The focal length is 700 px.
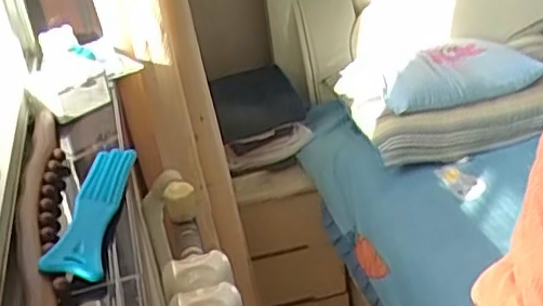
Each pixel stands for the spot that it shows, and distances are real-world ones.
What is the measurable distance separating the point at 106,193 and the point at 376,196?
3.080 feet

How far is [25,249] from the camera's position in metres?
0.726

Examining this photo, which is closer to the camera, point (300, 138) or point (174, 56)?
point (174, 56)

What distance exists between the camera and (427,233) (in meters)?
1.583

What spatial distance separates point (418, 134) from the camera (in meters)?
1.689

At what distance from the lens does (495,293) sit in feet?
1.379

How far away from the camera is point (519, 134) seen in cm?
174.1

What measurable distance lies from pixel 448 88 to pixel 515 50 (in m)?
0.282

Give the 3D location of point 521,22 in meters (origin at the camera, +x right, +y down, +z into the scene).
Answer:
(0.705, -0.369, 1.976)

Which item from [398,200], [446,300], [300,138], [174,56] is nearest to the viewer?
[174,56]

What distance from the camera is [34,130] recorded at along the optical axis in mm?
984

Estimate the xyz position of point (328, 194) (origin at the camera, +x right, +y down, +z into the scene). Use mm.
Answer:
(136, 98, 1680)

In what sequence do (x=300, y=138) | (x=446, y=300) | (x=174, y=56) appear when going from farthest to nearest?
(x=300, y=138) → (x=446, y=300) → (x=174, y=56)

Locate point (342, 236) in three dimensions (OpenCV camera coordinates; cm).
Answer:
(16.7, 19.6, 165.4)

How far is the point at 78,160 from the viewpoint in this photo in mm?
1094

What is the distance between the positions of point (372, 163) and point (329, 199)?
0.140 m

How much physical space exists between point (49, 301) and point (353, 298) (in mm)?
1525

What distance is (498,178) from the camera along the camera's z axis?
1651 millimetres

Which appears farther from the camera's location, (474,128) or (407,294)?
(474,128)

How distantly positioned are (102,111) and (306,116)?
87.1 cm

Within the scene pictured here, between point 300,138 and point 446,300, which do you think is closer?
point 446,300

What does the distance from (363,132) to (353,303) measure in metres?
0.589

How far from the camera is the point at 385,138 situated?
65.65 inches
